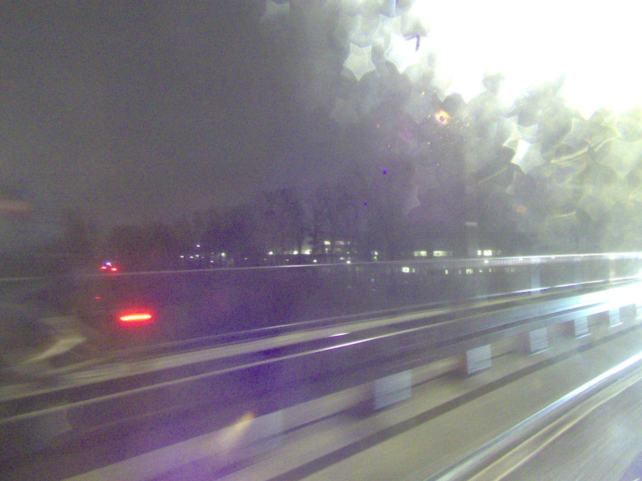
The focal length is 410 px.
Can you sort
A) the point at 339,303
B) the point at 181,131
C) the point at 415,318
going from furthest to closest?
1. the point at 339,303
2. the point at 415,318
3. the point at 181,131

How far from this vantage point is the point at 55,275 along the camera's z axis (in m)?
3.39

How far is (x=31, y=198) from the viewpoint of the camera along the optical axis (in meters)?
3.22

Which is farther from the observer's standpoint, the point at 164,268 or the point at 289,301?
the point at 289,301

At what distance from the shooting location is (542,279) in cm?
1049

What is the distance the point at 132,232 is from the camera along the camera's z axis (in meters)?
3.68

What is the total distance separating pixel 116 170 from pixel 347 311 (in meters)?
59.9

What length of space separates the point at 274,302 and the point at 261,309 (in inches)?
241

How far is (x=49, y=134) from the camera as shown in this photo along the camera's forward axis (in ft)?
10.7

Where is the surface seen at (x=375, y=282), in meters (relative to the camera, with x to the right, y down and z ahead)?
(0.96, 0.71, 7.06)

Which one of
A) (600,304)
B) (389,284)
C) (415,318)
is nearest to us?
(600,304)

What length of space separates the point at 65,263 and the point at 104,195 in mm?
605

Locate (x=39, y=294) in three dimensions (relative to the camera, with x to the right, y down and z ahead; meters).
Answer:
(-2.16, 0.40, 3.25)

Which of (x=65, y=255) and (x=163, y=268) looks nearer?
(x=65, y=255)

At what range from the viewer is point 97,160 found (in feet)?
11.3

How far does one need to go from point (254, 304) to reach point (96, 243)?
71.3 meters

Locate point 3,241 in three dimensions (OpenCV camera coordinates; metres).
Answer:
(-2.25, 0.01, 3.01)

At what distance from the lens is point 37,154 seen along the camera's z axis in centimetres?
322

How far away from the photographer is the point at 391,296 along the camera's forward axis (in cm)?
736

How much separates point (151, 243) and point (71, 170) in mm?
834

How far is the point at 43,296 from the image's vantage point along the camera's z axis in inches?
129

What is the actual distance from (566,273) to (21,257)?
12220 mm

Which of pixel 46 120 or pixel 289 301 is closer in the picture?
pixel 46 120
